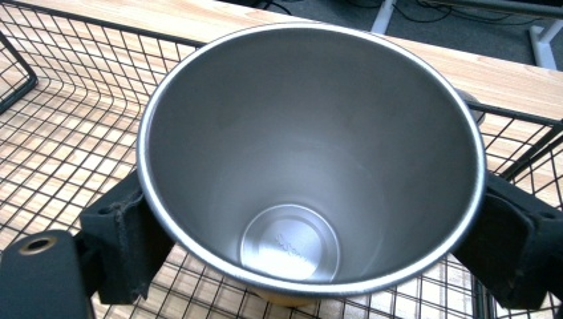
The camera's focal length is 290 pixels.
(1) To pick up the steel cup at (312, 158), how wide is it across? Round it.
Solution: About 7 centimeters.
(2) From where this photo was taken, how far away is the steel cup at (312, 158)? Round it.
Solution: Close to 14 centimeters.
